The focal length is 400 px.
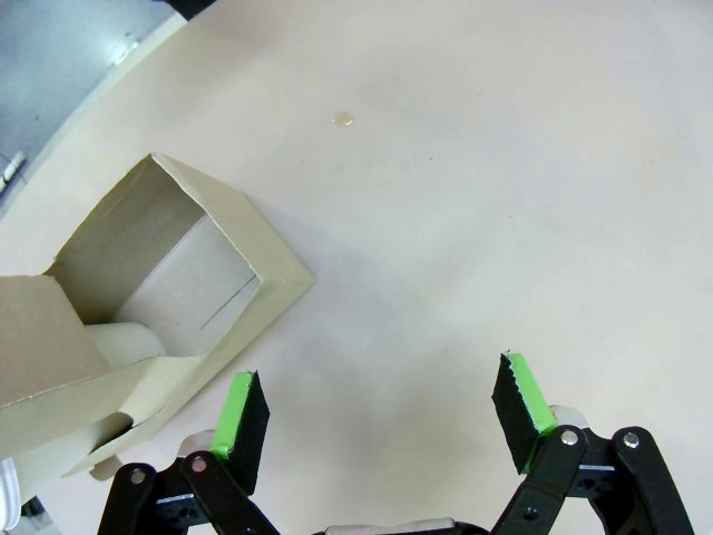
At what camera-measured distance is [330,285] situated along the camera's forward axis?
9.54 inches

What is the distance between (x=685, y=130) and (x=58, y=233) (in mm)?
504

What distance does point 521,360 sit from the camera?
4.73 inches

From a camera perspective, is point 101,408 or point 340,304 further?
point 340,304

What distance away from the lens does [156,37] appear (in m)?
1.307

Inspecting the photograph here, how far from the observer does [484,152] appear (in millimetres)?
232

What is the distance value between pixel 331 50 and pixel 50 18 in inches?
96.04

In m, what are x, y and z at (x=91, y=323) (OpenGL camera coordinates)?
(-0.189, -0.036, -0.245)

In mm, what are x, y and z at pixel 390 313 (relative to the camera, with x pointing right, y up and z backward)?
(20, -24, -236)

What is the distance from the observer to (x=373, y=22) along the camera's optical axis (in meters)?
0.247

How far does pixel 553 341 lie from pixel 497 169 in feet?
0.359

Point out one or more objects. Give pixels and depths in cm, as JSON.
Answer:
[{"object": "matte beige desk", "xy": [468, 167], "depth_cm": 23.3}]

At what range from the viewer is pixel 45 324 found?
5.34 inches

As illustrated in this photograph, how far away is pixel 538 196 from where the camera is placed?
0.226 meters

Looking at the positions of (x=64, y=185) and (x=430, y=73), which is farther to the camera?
(x=64, y=185)

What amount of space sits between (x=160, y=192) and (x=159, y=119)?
0.109 metres

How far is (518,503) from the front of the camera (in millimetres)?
67
